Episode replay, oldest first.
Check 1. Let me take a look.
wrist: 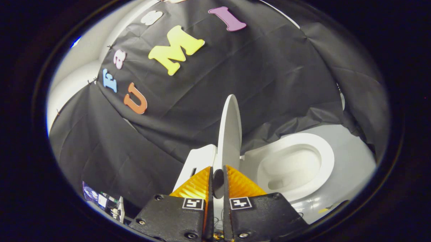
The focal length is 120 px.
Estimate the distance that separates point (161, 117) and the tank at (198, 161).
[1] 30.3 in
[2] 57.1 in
1
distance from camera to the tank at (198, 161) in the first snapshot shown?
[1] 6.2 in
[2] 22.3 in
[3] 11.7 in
2
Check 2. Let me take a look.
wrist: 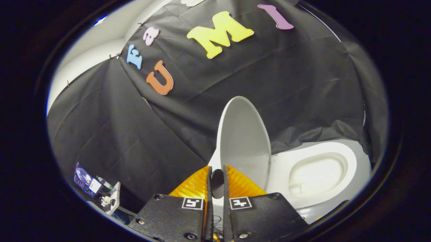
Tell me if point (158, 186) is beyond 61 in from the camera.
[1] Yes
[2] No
2
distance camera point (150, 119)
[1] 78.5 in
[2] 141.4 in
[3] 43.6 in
3
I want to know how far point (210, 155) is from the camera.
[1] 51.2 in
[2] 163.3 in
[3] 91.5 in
1
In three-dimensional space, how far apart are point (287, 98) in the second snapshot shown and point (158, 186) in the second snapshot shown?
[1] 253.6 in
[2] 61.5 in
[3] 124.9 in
2
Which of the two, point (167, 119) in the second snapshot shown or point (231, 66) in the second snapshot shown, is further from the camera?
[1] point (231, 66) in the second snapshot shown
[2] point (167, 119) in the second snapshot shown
2
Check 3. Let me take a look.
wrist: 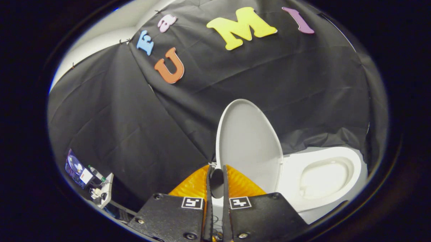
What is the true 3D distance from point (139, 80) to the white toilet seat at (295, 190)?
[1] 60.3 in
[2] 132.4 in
1
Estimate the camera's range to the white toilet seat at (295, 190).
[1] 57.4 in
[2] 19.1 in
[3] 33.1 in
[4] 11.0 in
4
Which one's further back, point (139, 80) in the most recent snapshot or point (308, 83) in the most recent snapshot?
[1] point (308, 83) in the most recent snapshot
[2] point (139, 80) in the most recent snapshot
2
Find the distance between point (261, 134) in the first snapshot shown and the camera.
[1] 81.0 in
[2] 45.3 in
2
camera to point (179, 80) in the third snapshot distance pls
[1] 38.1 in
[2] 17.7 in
1
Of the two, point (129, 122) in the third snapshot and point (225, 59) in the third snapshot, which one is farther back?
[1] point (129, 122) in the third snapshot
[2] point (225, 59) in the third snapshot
1
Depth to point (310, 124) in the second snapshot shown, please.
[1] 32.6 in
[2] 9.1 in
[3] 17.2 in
1
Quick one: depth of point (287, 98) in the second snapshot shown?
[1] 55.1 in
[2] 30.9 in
2
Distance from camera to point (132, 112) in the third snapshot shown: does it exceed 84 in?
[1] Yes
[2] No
2
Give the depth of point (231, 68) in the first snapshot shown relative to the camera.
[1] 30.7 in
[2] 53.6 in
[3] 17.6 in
1
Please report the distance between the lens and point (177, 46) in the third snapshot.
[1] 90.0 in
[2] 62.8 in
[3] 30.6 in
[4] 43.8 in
3
